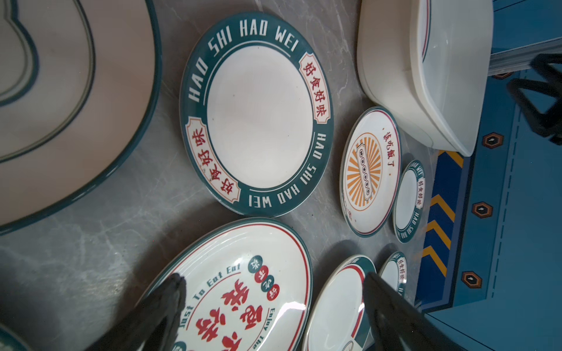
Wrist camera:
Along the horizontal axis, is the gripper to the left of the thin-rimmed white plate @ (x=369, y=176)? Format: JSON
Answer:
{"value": true}
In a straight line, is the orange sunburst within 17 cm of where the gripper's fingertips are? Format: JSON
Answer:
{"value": false}
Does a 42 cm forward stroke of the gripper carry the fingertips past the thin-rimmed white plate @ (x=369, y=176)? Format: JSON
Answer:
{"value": true}
